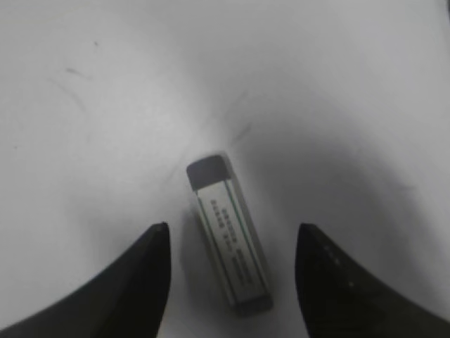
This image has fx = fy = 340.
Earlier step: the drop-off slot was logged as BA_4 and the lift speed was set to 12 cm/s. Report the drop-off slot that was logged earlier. BA_4
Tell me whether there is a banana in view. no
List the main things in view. pale bar with dark ends, two dark gripper fingers, light surface
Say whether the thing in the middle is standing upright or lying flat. lying flat
How far would my fingertips travel in a straight line to get to the grey-ended white eraser at (x=229, y=243)? Report lengths in centimeters. roughly 1.2 cm
